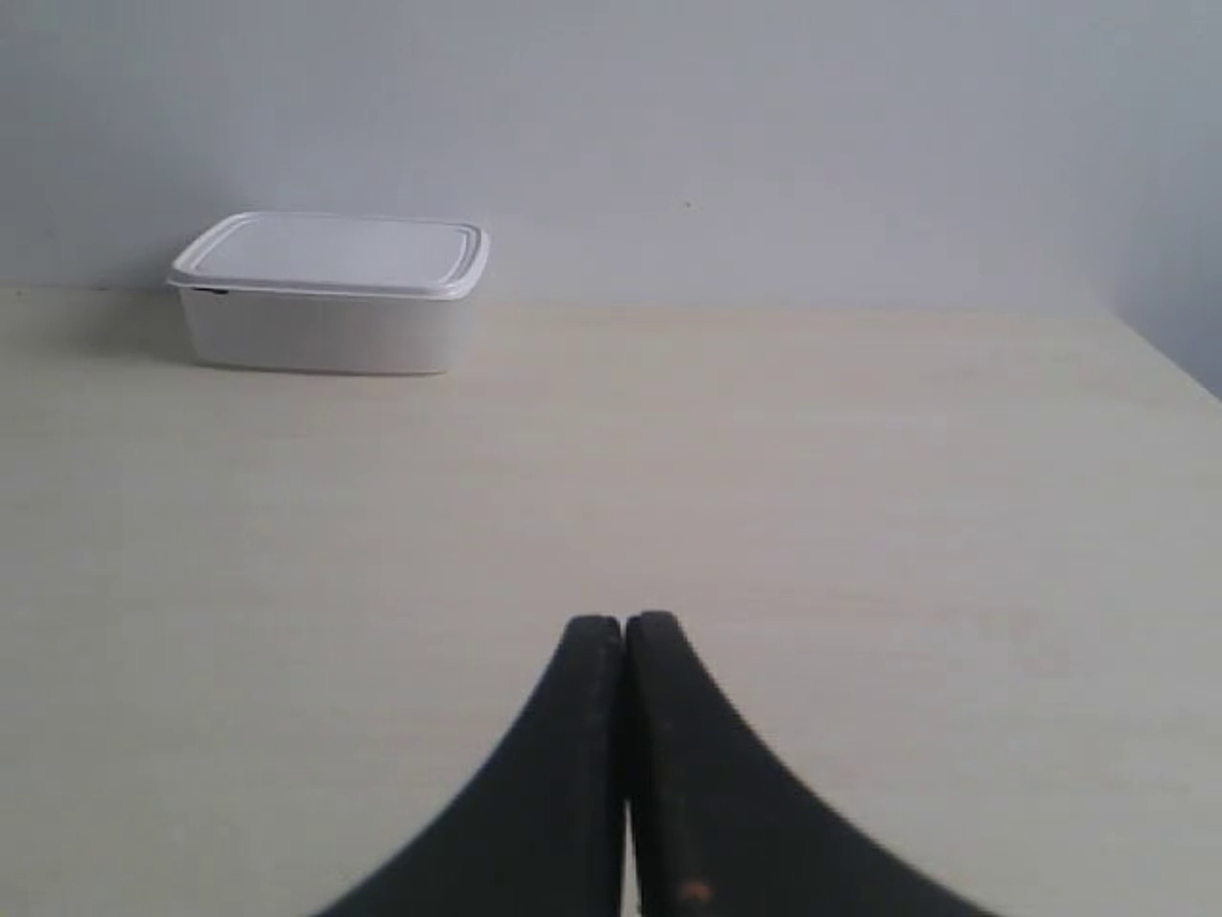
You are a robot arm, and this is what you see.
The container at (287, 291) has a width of 18 centimeters.
